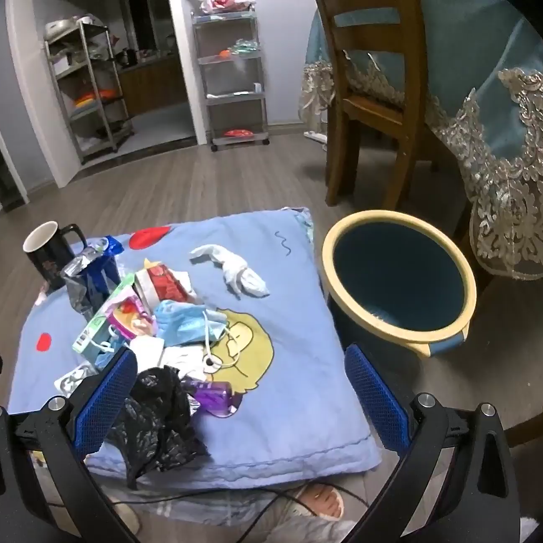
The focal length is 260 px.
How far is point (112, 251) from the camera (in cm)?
29.2
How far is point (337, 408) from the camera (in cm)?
23.4
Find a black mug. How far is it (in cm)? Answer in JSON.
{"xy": [49, 255], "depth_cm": 35.2}
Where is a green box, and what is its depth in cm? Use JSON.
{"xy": [103, 318], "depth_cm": 27.3}
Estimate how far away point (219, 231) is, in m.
0.458
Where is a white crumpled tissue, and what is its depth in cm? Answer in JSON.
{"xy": [241, 267], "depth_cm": 34.9}
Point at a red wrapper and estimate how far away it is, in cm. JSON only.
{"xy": [166, 284], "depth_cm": 32.0}
